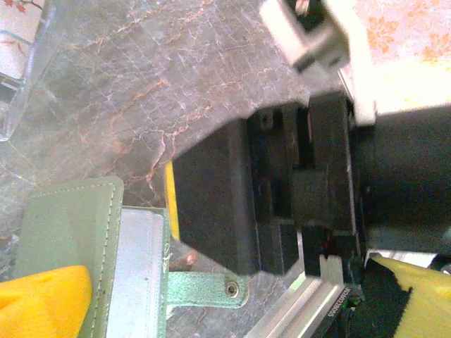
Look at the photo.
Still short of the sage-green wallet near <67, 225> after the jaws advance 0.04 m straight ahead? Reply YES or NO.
NO

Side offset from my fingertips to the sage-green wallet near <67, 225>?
left 0.067 m

